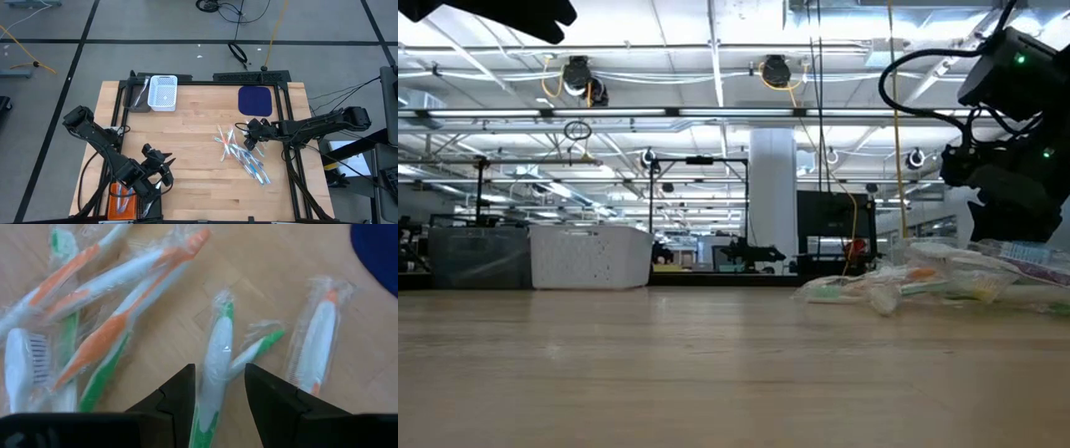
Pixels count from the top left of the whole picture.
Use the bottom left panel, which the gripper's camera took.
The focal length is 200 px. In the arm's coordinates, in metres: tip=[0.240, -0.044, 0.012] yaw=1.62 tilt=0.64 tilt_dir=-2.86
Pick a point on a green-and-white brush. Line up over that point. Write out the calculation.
Green-and-white brush: pixel (214, 364)
Spot straight below the gripper: (219, 370)
Gap right in the picture: about -0.002 m
Gap up in the picture: about 0.003 m
Picture right, in the arm's axes = (cos(yaw), sin(yaw)) = (cos(1.62), sin(1.62)) = (-0.049, 0.999)
Picture up, in the arm's axes = (-sin(yaw), cos(yaw)) = (-0.999, -0.049)
Move = gap right * picture right + gap up * picture up = -0.002 * (-0.049, 0.999) + 0.003 * (-0.999, -0.049) = (-0.003, -0.002) m
Goal = tip + move = (0.240, -0.044) + (-0.003, -0.002) = (0.237, -0.046) m
Length of the move = sqrt((-0.003)^2 + (-0.002)^2) = 0.004 m
Lined up before the move (within 0.02 m)? 0.004 < 0.02, so yes
